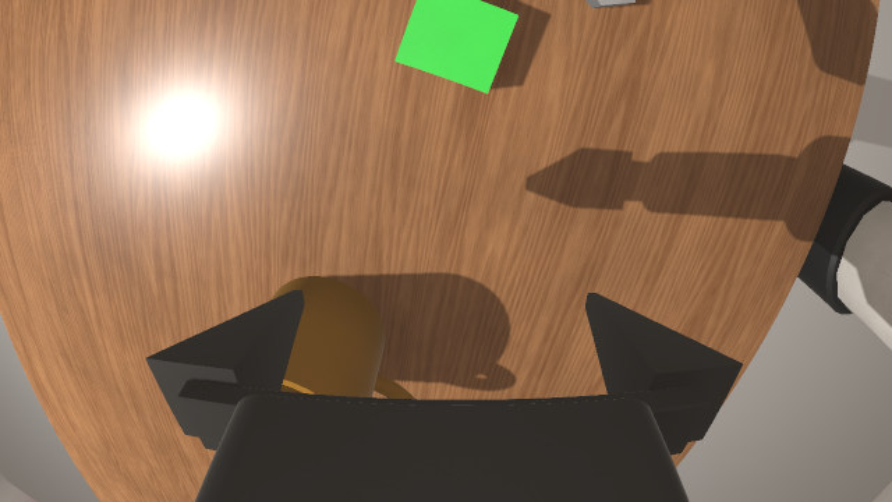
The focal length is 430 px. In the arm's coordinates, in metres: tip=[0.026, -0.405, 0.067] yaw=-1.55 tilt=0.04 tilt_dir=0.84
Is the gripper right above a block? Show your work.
Block: at (457, 41)
Where the gripper would land: (451, 199)
Offset right in the image ≈ 0.001 m
Offset up in the image ≈ 0.070 m
Image right, in the arm's axes = (cos(yaw), sin(yaw)) = (cos(-1.55), sin(-1.55)) = (0.021, -1.000)
Image up, in the arm's axes = (-sin(yaw), cos(yaw)) = (1.000, 0.021)
Move = offset right · image right + offset up · image up = 0.001 · (0.021, -1.000) + 0.070 · (1.000, 0.021) = (0.070, 0.000) m
New position = tip + move = (0.026, -0.405) + (0.070, 0.000) = (0.096, -0.405) m
Length of the move = √(0.070² + 0.000²) = 0.070 m
Lined up (within 0.02 m)? 0.070 ≥ 0.02, so no
